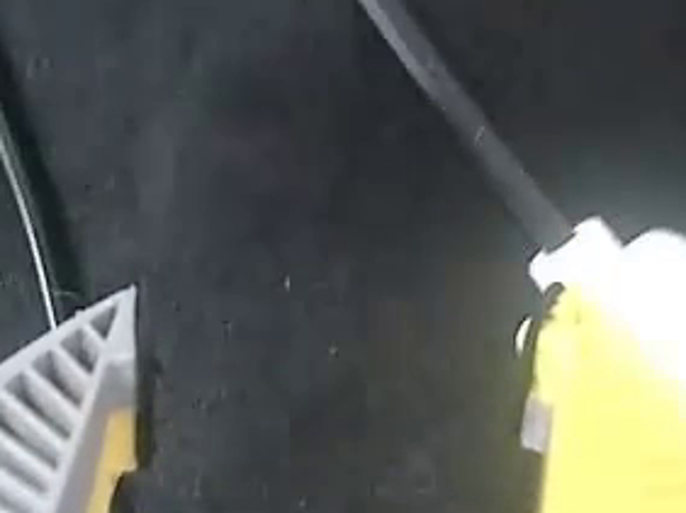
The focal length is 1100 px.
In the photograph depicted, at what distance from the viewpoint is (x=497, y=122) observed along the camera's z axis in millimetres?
155

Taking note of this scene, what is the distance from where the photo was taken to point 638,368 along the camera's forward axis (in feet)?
0.38

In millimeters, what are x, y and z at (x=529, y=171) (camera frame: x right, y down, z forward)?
(26, -12, 156)

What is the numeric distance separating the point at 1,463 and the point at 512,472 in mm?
86

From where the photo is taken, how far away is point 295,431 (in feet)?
0.53

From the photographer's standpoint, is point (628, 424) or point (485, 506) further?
point (485, 506)

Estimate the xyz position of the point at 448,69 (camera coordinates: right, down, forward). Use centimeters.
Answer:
(1.5, -2.6, 15.3)

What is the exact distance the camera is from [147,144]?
0.15m

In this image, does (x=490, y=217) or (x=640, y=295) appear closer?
(x=640, y=295)

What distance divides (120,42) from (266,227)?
3.3 cm

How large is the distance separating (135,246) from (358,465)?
0.148 ft

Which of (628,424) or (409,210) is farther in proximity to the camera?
(409,210)

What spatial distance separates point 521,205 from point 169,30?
55 mm

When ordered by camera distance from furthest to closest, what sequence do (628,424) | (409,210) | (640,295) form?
(409,210), (640,295), (628,424)

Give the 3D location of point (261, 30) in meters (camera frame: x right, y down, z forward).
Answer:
(-0.011, -0.031, 0.150)

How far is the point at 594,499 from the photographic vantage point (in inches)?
3.83

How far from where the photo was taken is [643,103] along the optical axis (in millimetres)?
155

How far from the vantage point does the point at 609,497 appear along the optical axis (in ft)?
0.32

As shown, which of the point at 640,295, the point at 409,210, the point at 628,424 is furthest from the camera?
the point at 409,210

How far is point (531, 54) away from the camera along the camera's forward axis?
153 mm

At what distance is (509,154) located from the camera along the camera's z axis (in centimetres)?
15.6
